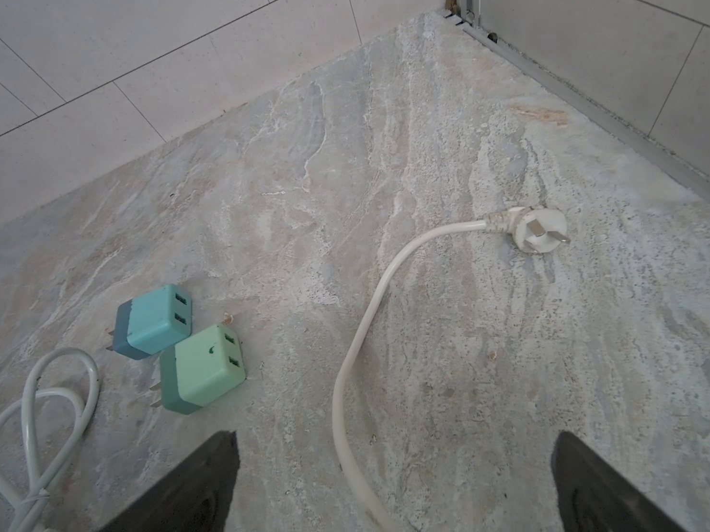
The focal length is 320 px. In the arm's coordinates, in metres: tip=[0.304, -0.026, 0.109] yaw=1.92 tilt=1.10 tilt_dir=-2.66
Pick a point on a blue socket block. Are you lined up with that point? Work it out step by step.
Blue socket block: at (155, 317)
Going straight down, the gripper lands at: (430, 477)
Error right in the image ≈ -0.193 m
Error up in the image ≈ 0.100 m
Image right, in the arm's axes = (cos(yaw), sin(yaw)) = (cos(1.92), sin(1.92)) = (-0.342, 0.940)
Image up, in the arm's axes = (-sin(yaw), cos(yaw)) = (-0.940, -0.342)
Move = error right × image right + error up × image up = -0.193 × (-0.342, 0.940) + 0.100 × (-0.940, -0.342) = (-0.028, -0.216) m
Goal = tip + move = (0.304, -0.026) + (-0.028, -0.216) = (0.276, -0.242) m
Length of the move = √((-0.028)² + (-0.216)²) = 0.218 m
Lined up (within 0.02 m)? 0.218 ≥ 0.02, so no
